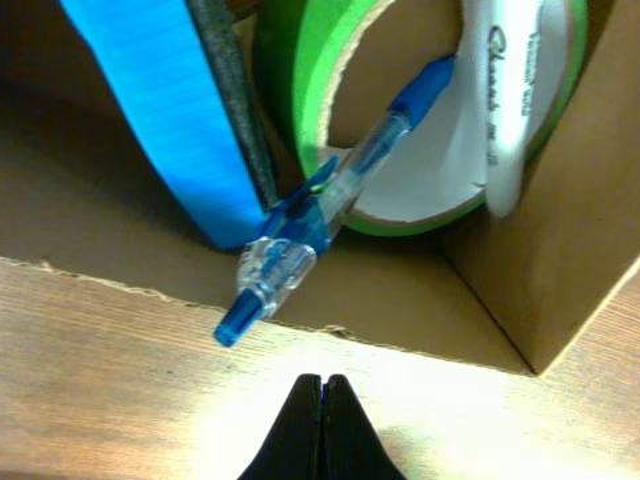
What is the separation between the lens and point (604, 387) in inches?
12.01

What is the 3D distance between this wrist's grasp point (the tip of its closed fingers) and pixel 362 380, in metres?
0.18

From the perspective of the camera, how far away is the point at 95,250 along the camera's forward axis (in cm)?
9.7

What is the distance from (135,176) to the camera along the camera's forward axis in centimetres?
13.5

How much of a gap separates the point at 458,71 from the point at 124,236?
0.13m

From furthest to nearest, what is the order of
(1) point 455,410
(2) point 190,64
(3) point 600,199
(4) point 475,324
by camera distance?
(1) point 455,410, (4) point 475,324, (3) point 600,199, (2) point 190,64

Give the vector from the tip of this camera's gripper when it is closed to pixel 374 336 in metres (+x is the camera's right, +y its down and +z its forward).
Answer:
(0.013, -0.009, 0.016)

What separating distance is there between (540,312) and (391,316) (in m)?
0.05

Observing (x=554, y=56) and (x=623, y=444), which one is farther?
(x=623, y=444)

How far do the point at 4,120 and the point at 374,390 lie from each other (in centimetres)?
23.2

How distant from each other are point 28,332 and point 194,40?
196 millimetres

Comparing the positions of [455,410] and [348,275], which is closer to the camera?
[348,275]

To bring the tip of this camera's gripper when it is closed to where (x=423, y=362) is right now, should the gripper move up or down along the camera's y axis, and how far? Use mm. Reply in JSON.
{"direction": "down", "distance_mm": 41}

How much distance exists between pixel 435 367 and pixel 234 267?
196 mm

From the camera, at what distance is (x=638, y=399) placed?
31.9 centimetres

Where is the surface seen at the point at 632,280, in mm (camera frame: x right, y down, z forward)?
(188, 25, 254)

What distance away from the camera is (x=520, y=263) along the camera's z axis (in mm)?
138

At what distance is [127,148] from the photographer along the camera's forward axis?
14.9 centimetres

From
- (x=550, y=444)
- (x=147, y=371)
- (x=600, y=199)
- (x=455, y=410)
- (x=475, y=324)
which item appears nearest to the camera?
(x=600, y=199)

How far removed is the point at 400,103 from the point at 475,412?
24.4 cm

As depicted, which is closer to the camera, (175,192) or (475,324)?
(175,192)

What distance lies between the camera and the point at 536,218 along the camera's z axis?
136 millimetres

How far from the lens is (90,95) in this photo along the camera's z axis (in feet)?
0.53

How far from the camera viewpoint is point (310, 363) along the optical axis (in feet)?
0.83

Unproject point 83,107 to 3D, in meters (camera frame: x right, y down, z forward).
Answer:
(-0.089, -0.050, 0.163)

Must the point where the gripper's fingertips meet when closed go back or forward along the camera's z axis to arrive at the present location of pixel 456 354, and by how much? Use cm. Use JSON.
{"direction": "forward", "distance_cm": 2.4}

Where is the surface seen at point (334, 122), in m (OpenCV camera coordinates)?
(0.006, -0.047, 0.174)
